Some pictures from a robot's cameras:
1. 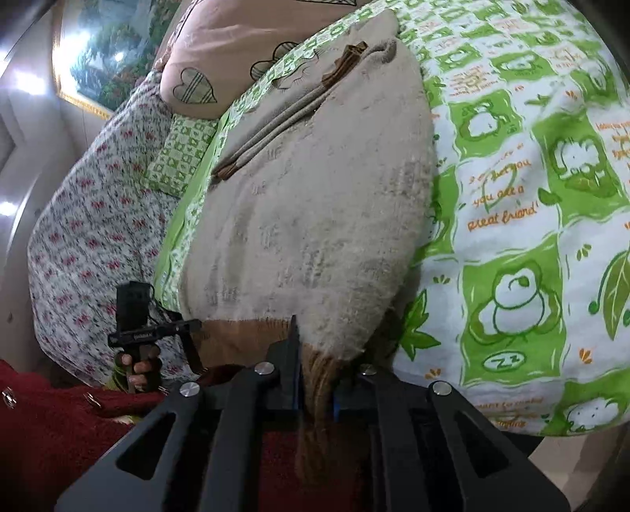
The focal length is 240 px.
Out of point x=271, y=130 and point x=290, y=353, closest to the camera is point x=290, y=353.
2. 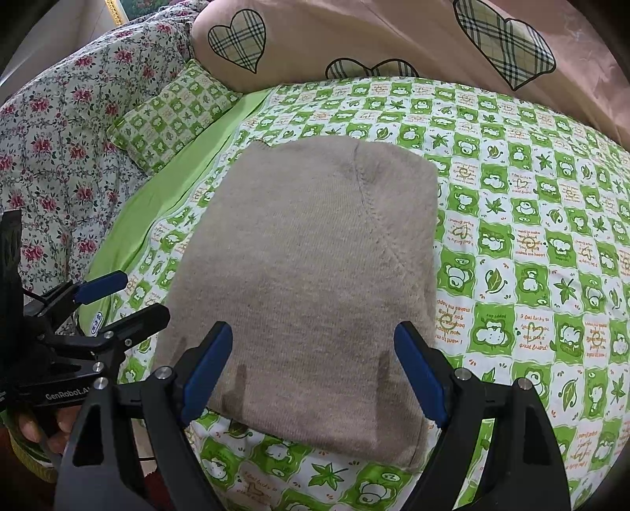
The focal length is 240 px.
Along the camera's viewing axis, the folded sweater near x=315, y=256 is 17cm out.
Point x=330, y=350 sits 15cm from the camera.
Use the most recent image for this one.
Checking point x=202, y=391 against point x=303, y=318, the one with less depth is point x=202, y=391.
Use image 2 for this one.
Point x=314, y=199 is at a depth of 20cm.
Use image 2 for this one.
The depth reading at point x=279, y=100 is 46cm.
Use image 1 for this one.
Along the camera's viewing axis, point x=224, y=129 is 67cm out.
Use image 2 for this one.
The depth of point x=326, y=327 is 15cm.
